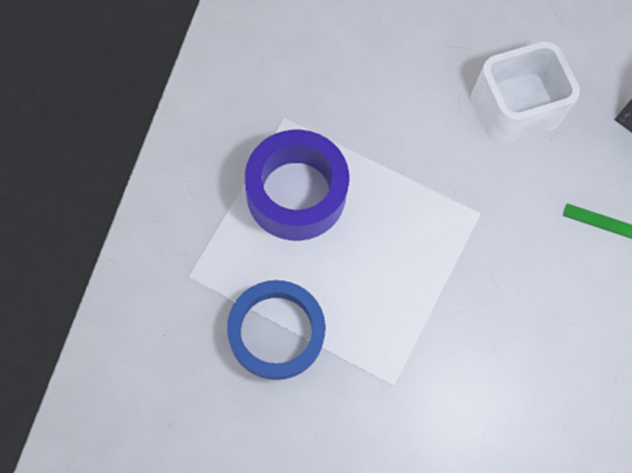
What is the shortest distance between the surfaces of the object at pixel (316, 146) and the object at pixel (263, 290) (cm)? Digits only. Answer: 5
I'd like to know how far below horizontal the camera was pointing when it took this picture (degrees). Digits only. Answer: 70
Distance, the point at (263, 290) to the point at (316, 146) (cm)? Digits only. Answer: 17
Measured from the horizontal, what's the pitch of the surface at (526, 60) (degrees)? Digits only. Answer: 90
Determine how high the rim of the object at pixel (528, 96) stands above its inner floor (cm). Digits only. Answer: 5
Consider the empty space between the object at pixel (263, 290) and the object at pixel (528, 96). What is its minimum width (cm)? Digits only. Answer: 29
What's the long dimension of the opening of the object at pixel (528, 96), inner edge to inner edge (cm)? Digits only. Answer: 8
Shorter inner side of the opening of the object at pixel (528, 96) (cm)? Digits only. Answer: 7
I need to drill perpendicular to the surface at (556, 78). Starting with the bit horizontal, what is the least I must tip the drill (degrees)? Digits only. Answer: 0
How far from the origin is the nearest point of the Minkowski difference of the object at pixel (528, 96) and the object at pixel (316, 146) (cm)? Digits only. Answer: 18
